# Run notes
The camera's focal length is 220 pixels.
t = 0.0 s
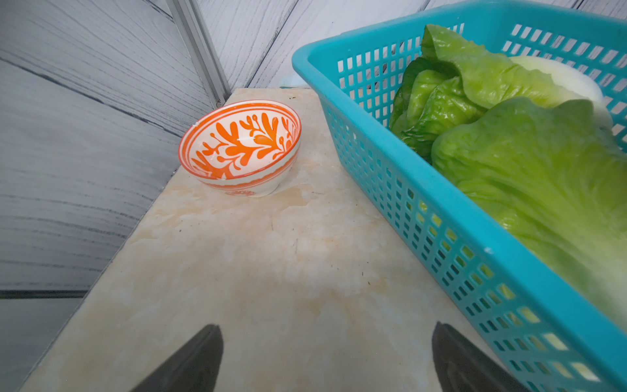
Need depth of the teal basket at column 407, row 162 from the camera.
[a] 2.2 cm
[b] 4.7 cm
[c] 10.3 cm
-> [c]
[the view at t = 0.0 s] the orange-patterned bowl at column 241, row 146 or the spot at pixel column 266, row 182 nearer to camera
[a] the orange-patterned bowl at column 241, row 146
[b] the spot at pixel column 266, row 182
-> [b]
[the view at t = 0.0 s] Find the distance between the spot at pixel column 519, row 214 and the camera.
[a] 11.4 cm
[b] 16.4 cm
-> [a]
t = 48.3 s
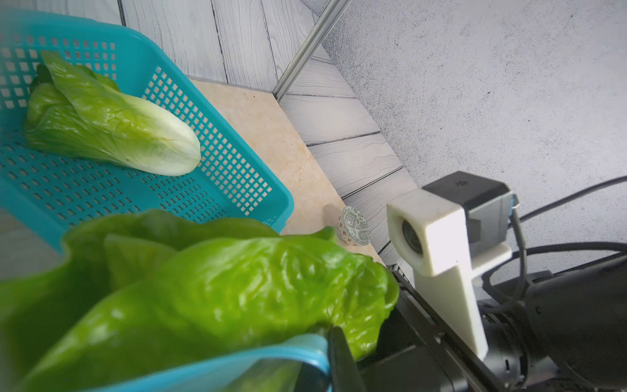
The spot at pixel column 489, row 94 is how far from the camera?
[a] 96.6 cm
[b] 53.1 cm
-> [b]
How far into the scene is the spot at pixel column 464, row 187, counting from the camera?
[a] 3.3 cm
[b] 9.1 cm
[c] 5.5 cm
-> [b]
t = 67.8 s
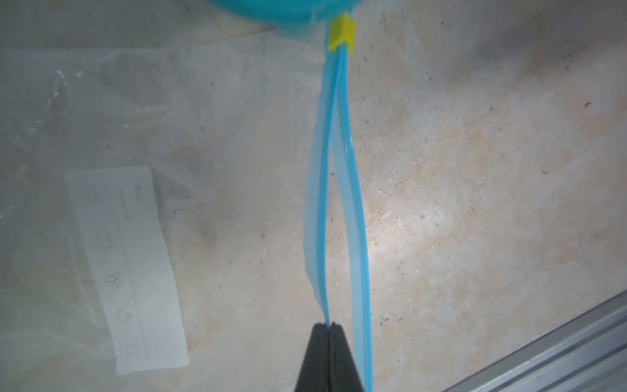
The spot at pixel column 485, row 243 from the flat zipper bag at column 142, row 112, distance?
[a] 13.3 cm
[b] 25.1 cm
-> [b]
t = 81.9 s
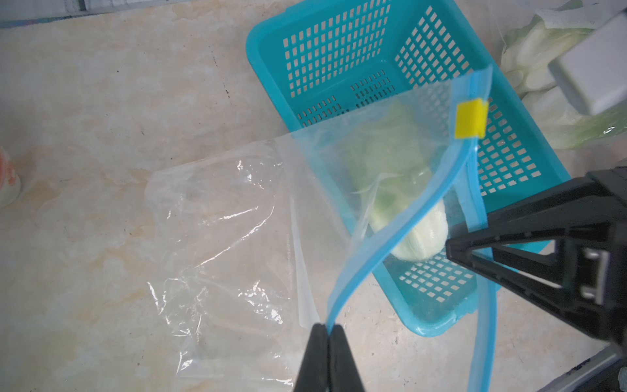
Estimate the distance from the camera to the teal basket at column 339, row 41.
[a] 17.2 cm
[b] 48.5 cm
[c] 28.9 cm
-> [c]
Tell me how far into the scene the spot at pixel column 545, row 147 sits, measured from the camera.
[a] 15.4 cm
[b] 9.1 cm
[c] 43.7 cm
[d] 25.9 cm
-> [d]
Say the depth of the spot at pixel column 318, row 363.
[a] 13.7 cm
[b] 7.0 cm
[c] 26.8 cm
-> [b]
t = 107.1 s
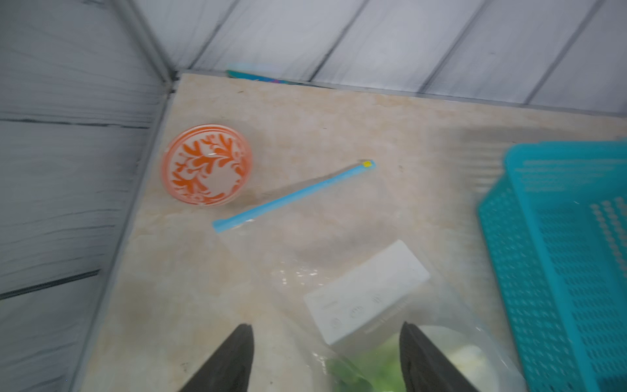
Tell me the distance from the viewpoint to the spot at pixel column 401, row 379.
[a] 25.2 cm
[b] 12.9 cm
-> [a]
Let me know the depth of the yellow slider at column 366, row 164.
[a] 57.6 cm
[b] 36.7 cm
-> [b]
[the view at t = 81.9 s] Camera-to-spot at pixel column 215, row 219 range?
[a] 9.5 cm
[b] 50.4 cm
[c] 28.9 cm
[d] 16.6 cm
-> [c]
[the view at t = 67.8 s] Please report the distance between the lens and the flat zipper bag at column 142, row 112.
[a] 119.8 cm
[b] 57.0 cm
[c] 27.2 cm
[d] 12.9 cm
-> [d]
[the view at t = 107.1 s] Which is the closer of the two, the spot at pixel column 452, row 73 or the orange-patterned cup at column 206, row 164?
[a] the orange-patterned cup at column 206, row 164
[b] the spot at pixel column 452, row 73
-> [a]
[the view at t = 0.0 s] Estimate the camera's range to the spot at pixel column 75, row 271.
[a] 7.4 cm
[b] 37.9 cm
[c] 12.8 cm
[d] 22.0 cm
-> [d]
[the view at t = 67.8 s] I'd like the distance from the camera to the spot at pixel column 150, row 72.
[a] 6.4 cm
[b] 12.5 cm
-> [b]
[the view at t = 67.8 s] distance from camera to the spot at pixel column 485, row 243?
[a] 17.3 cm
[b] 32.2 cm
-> [a]
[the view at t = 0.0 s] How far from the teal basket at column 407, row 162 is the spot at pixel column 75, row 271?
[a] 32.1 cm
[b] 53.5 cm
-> [a]
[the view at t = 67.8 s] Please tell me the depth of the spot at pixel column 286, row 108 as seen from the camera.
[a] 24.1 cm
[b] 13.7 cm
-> [b]
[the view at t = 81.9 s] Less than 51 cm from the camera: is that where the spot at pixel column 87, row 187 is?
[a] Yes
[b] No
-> [a]
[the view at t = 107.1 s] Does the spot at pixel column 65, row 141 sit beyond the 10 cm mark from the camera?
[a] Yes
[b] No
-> [a]
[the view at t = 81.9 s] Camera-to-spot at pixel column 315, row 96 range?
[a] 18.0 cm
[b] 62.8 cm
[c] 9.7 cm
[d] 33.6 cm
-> [d]
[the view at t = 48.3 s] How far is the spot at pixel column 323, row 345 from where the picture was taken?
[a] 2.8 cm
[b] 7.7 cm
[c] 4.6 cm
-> [b]
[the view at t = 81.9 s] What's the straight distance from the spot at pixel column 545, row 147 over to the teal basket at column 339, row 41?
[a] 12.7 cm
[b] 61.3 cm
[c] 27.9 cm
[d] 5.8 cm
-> [c]
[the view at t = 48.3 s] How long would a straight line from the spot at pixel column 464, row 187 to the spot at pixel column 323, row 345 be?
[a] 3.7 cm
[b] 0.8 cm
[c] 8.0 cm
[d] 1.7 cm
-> [c]
